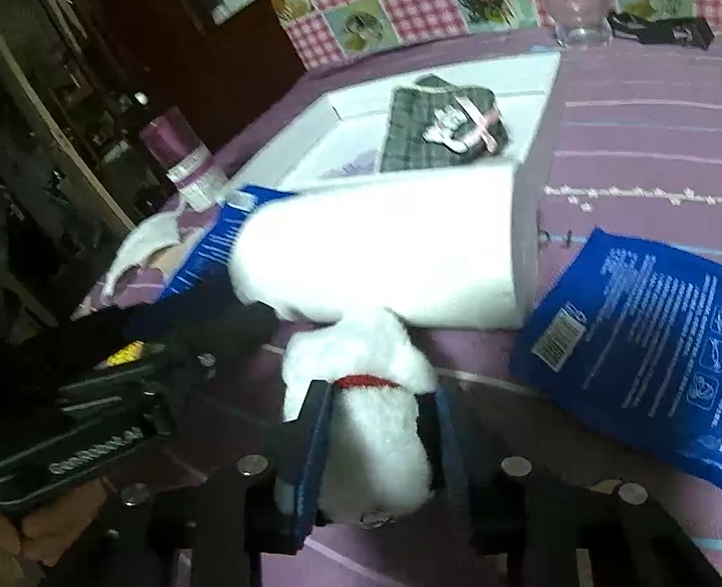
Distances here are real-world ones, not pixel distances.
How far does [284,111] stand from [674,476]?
0.72 m

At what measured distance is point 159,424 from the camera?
0.342ft

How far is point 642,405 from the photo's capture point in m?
0.11

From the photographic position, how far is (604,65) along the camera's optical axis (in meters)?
0.29

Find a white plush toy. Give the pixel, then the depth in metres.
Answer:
(366, 422), 0.113 metres

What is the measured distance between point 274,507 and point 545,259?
0.542ft

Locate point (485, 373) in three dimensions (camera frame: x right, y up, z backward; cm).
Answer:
(5.1, -3.3, -15.5)

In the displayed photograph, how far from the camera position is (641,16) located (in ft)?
1.12

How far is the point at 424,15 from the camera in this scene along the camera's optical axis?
20.66 inches

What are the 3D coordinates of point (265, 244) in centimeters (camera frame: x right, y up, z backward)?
(-4.7, 2.4, -18.9)

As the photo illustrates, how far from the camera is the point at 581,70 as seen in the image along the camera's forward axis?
0.30m

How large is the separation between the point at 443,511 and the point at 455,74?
357 millimetres

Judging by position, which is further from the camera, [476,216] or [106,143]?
[106,143]

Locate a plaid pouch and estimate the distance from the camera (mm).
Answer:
(436,126), 235 mm

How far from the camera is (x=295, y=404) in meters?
0.13

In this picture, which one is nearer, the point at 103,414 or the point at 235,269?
the point at 103,414

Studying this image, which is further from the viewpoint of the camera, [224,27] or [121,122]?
[121,122]

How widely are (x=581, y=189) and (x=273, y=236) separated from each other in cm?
17.5

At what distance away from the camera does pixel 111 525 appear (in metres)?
0.06
